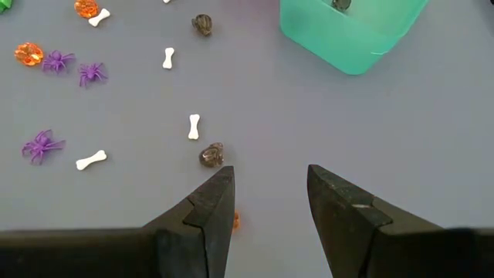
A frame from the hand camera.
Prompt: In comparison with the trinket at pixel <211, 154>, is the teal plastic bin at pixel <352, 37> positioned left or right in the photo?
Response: right

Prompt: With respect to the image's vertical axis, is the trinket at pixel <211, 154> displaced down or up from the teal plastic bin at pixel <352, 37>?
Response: down

